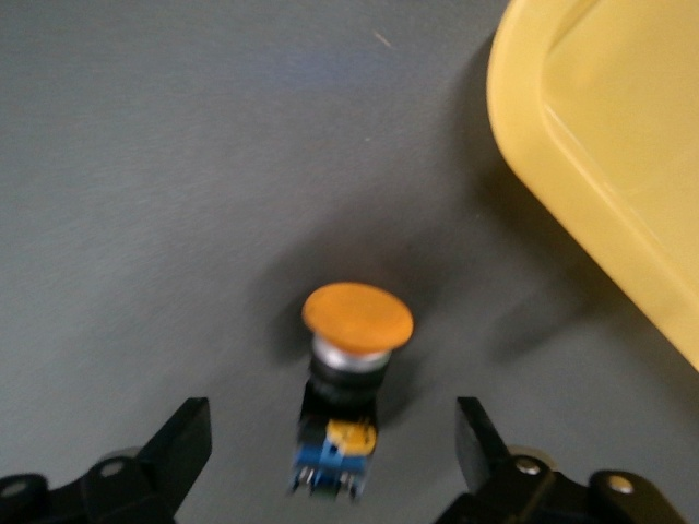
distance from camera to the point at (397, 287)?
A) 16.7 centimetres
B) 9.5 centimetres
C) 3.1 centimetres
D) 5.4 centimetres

A)

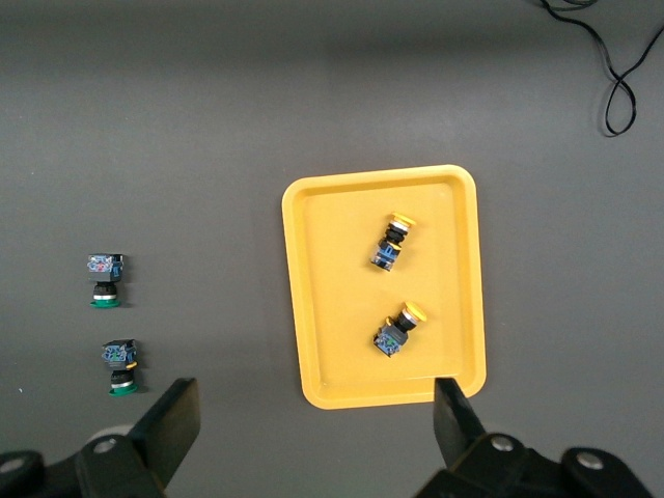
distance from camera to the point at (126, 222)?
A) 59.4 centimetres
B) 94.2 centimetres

A)

